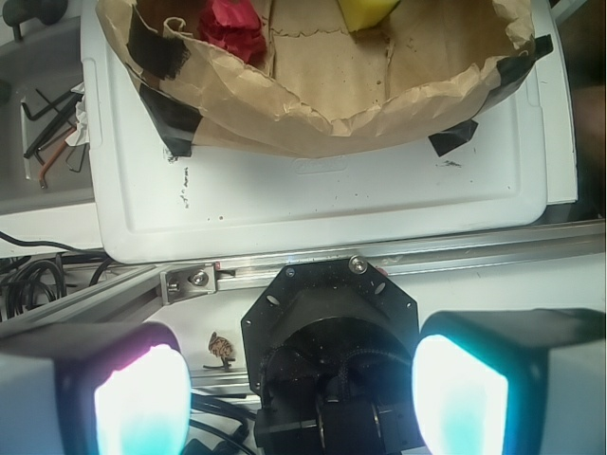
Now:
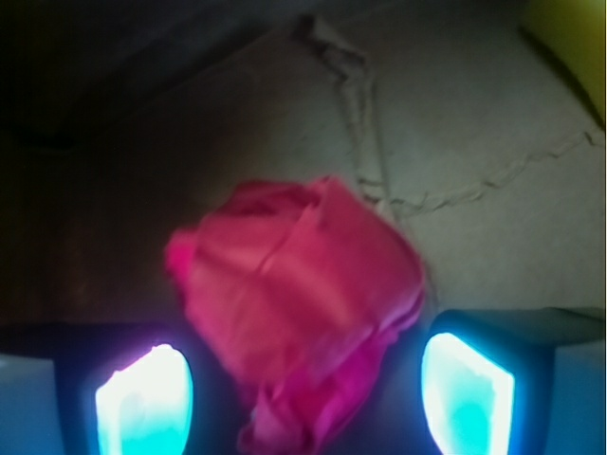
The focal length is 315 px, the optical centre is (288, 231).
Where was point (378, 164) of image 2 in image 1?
[268, 19]
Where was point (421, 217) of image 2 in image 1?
[275, 40]
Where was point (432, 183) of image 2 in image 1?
[282, 31]
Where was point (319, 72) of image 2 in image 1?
out of view
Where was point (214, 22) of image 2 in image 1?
out of view
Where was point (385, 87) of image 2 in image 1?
out of view
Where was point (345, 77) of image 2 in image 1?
out of view
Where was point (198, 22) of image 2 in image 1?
out of view
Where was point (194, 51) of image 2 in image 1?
out of view
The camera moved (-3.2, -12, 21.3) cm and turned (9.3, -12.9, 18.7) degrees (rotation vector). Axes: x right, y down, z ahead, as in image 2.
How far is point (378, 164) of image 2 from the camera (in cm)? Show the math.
Match in image 1: (268, 19)
Lens distortion: too large to triangulate
Depth by eye: about 8.8 cm
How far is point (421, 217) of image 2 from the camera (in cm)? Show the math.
Match in image 1: (275, 40)
Lens distortion: small
Without the rotation = (275, 40) rotated by (-9.3, 12.9, -18.7) degrees = (295, 106)
Disparity in x = 295 - 421 = -126 px
Pixels from centre = 295 - 288 = 7 px
Depth = (focal length * move right - pixels from centre * move ahead) / disparity = (315 * (-3.2) - 7 * 21.3) / (-126) = (-1008 - 149.1) / (-126) = -1157.1 / (-126) = 9.2 cm
